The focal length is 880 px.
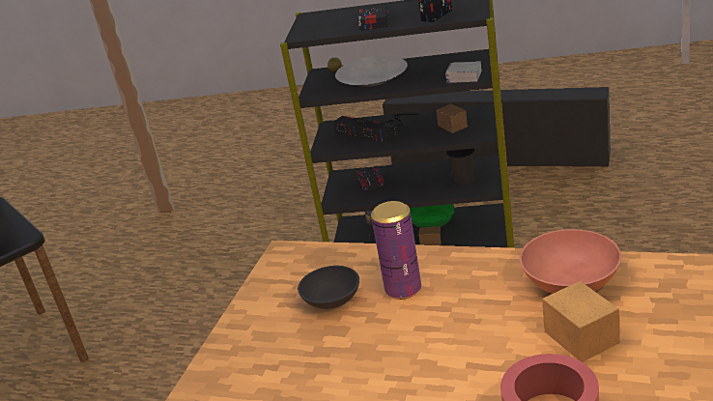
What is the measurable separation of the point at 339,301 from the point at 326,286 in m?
0.072

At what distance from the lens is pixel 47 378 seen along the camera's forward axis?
274.5 cm

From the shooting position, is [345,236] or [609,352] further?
[345,236]

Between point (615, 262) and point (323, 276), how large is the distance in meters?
0.411

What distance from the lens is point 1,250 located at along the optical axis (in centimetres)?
253.9

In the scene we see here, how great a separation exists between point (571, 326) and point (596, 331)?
31mm

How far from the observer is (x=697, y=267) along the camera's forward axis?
3.907 ft

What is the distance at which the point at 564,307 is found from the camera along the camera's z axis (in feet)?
3.535

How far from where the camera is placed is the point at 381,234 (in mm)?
1185

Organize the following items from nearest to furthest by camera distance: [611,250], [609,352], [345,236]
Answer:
[609,352] < [611,250] < [345,236]

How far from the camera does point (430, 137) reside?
252.6cm

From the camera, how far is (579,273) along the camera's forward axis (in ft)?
3.983

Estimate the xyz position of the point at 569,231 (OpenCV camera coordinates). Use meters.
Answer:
(0.300, 0.044, 1.240)

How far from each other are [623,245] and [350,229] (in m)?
0.885

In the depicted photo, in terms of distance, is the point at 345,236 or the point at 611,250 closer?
the point at 611,250

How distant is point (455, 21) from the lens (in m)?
2.294

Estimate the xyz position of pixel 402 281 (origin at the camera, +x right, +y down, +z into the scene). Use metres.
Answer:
(0.063, 0.112, 1.217)
